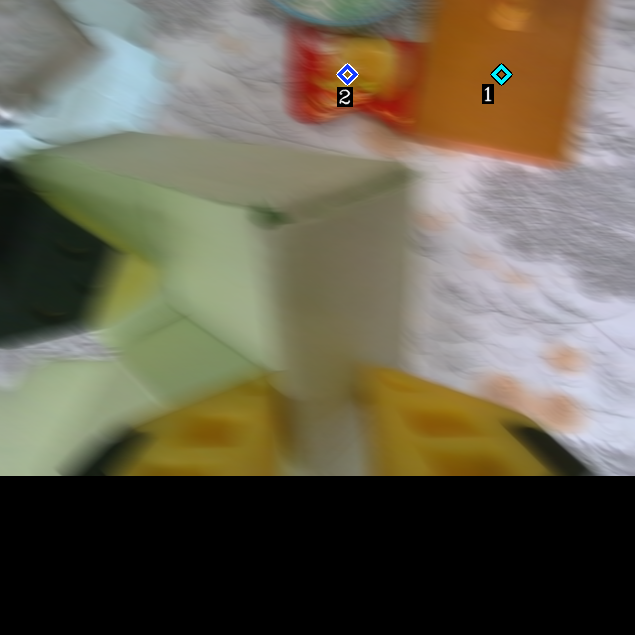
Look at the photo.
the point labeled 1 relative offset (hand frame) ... right by 5.3 inches; up by 2.4 inches; forward by 9.4 inches
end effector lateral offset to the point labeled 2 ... right by 0.8 inches
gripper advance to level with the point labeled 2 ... 9.8 inches
